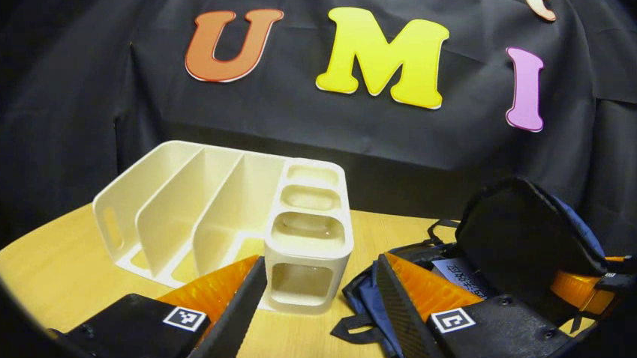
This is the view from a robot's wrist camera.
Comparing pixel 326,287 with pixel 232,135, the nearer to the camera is pixel 326,287.
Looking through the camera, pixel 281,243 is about 23.2 cm away.
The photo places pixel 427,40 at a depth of 48.3 cm.
